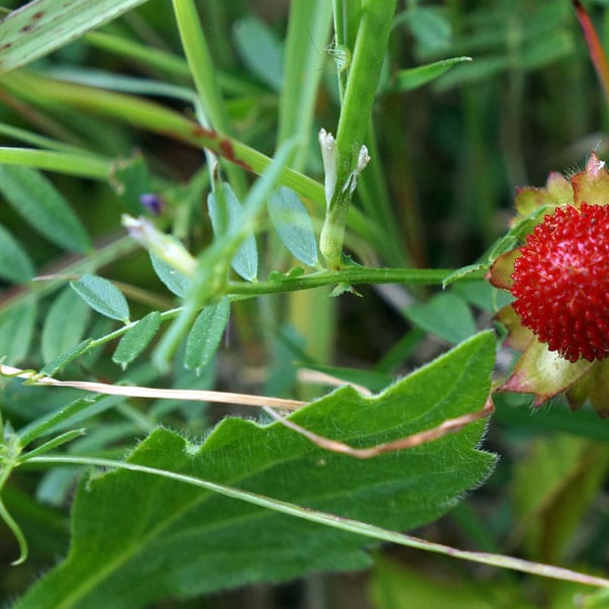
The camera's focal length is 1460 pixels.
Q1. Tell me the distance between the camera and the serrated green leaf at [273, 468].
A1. 12.5 cm

